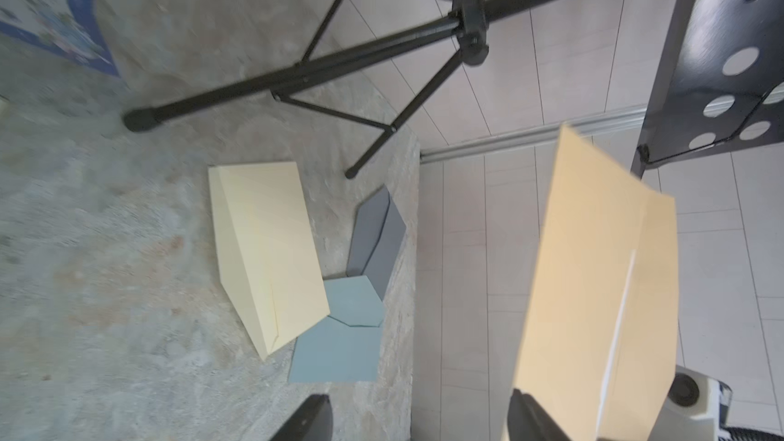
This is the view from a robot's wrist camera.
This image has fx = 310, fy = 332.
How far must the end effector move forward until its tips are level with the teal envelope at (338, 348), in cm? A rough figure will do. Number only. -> 30
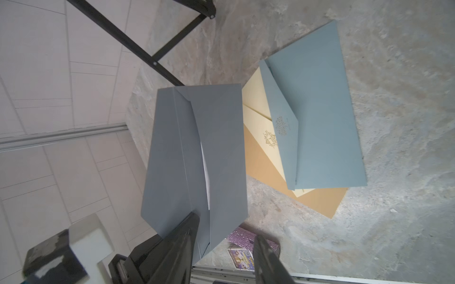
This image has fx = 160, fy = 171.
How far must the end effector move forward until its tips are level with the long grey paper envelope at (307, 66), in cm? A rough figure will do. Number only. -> 21
